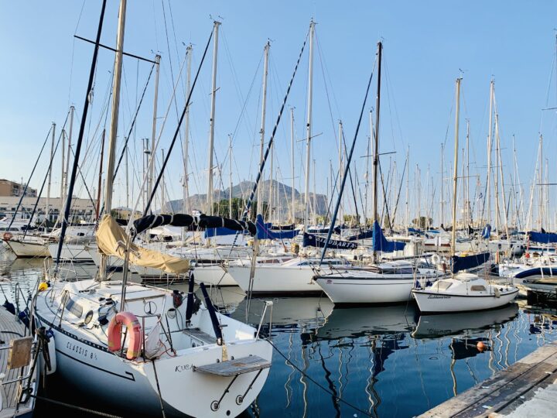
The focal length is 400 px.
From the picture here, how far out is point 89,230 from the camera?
137 ft

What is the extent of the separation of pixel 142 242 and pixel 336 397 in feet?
72.9

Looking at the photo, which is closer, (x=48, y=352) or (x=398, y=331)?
(x=48, y=352)

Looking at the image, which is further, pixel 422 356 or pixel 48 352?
pixel 422 356

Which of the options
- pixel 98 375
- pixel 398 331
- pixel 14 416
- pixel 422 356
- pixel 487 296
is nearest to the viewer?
pixel 14 416

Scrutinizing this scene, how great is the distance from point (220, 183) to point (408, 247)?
1620 centimetres

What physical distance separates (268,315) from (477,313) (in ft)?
31.6

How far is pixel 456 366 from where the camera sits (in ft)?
37.0

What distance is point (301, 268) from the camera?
2161 cm

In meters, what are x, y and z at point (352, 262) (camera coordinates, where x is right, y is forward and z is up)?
(4.30, 23.25, -3.13)

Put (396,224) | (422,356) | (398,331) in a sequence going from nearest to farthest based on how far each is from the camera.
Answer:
(422,356), (398,331), (396,224)

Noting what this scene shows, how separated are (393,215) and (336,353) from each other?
39924 millimetres

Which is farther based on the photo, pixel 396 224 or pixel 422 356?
pixel 396 224

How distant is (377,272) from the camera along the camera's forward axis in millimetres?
20531

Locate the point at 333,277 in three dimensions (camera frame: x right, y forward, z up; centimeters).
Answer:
(257, 1881, -322)

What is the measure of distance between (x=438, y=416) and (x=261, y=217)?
1816 cm

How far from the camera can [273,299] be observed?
69.2 feet

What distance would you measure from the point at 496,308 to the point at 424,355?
29.9 ft

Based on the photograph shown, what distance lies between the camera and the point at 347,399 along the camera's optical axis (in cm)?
893

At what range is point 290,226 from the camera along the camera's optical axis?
41406 mm

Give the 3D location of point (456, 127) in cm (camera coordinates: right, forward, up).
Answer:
(1007, 2255, 461)

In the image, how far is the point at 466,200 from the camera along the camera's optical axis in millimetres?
51156

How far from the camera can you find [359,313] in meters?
18.2
